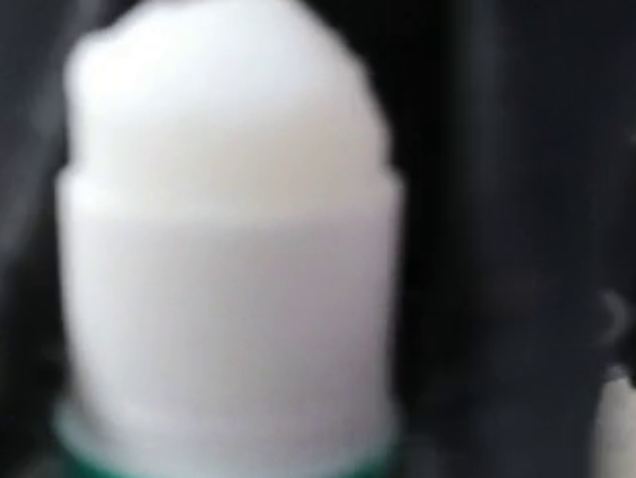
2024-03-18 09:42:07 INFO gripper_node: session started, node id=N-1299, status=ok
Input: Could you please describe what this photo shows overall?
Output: A white cylindrical object with a rounded, uneven top fills much of the view, and it looks like a glue stick without its cap. There is a green rim at its base. The background is dark and blurry, with a small pale shape at the lower right edge.
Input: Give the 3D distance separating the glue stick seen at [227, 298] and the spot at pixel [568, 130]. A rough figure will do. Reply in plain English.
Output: Estimated: 0.03 m.
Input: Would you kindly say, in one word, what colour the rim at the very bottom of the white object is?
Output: Green
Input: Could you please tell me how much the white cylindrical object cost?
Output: I can't tell from the photo.
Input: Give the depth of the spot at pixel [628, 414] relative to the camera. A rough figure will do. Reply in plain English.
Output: Somewhere near 0.64 m.
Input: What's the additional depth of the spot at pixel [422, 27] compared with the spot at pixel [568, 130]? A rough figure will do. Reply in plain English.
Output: By about 0.04 m.
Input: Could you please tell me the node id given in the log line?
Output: N-1299
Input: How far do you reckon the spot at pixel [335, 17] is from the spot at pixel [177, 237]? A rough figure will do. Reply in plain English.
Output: Around 0.06 m.
